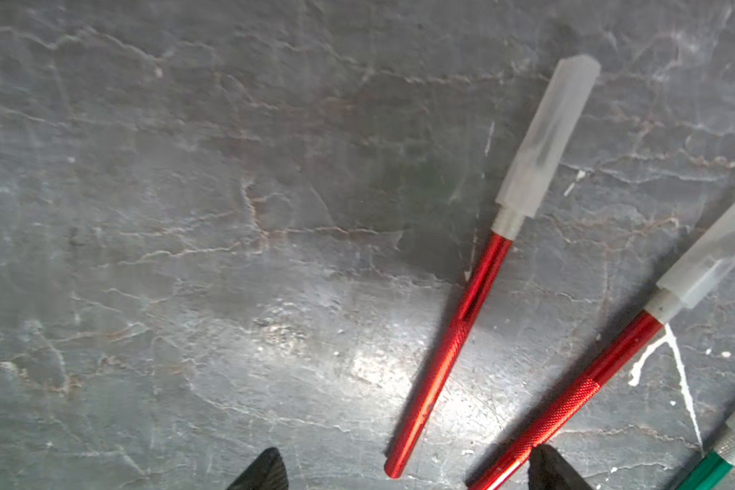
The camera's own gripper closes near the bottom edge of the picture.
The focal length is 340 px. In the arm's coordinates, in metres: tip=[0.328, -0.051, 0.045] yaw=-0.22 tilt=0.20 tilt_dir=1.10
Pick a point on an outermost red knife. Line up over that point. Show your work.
Outermost red knife: at (450, 350)
Spot straight below the gripper: (404, 397)
Error right in the picture ≈ 0.015 m
Error up in the picture ≈ 0.021 m
Picture right, in the arm's axes = (cos(yaw), sin(yaw)) = (cos(-0.22), sin(-0.22)) = (0.976, -0.218)
Picture up, in the arm's axes = (-sin(yaw), cos(yaw)) = (0.218, 0.976)
Move = error right × picture right + error up × picture up = 0.015 × (0.976, -0.218) + 0.021 × (0.218, 0.976) = (0.019, 0.017) m
Goal = tip + move = (0.328, -0.051) + (0.019, 0.017) = (0.347, -0.034) m
Length of the move = √(0.019² + 0.017²) = 0.025 m
Lined up before the move (within 0.02 m)? 0.025 ≥ 0.02, so no
